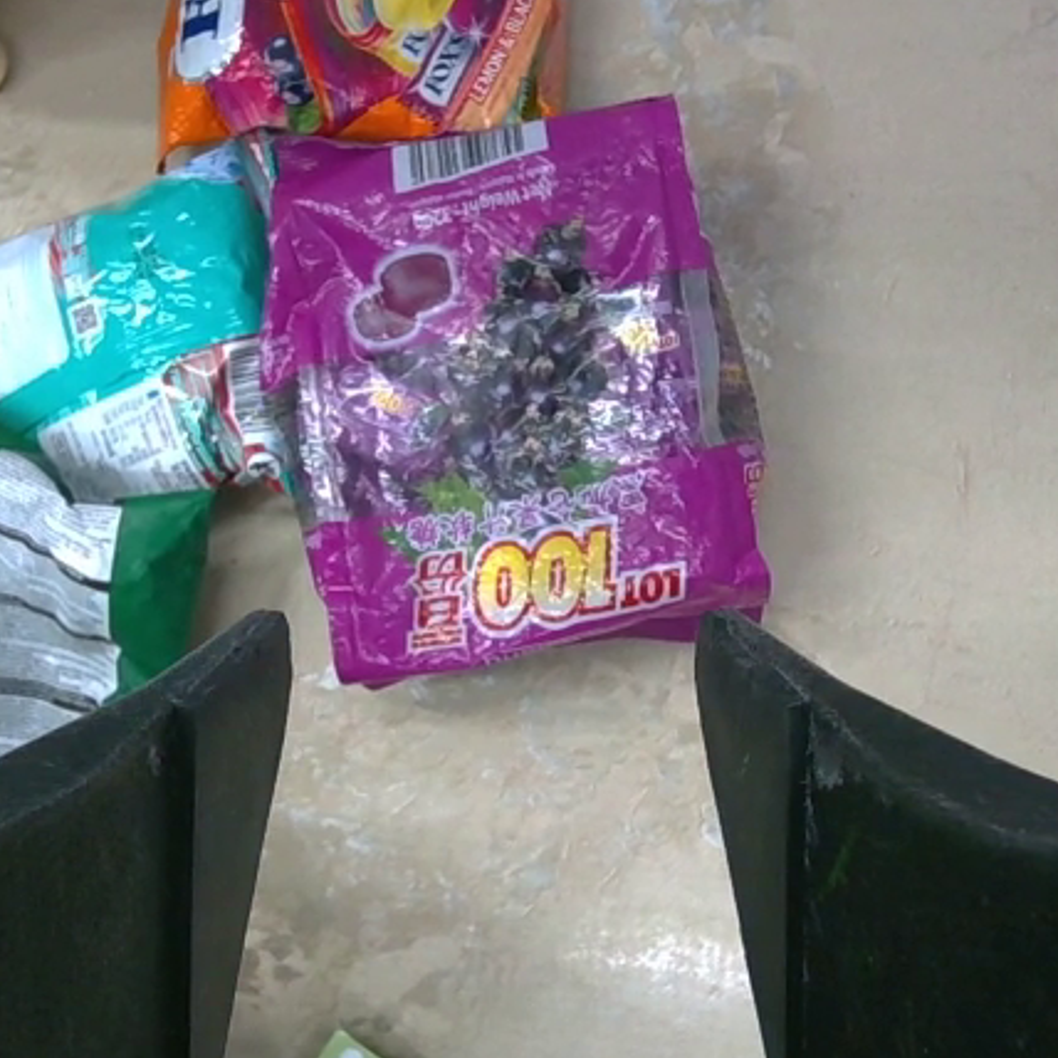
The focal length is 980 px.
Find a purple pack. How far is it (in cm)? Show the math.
Position in the image: (505, 391)
Opposite edges: (463, 140), (550, 645)
Apparent span = √((550 - 463)² + (645 - 140)²) = 512 px
Physical span ≈ 14.9 cm
Depth = focal length × physical span / apparent span = 980 × 14.9 / 512 = 28.5 cm
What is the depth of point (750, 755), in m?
0.118
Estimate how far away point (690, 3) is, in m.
0.333
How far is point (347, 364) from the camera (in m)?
0.296
